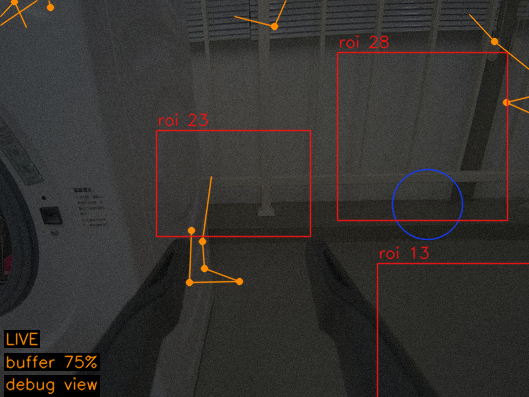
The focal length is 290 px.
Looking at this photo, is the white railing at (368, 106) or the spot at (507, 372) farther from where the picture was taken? It would be the white railing at (368, 106).
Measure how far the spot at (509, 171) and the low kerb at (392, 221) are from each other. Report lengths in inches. 22.0 in
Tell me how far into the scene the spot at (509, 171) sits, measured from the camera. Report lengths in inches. It's roughly 52.7 in from the lens.
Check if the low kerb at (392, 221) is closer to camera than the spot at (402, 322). No
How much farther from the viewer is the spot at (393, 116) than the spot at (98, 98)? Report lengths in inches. Around 40.8 in, I think.
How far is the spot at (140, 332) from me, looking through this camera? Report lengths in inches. The depth is 2.6 in.
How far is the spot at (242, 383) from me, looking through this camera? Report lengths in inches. Around 24.9 in.
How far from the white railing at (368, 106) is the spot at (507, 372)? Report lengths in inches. The distance is about 38.6 in.
